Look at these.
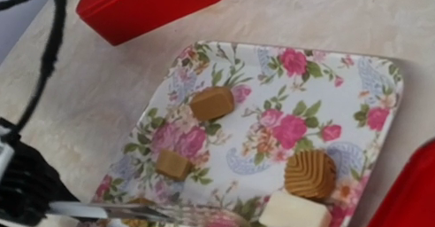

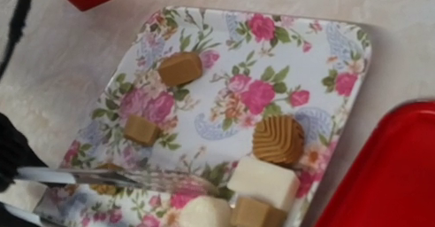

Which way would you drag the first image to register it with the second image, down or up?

up

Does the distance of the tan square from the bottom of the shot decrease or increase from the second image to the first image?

decrease

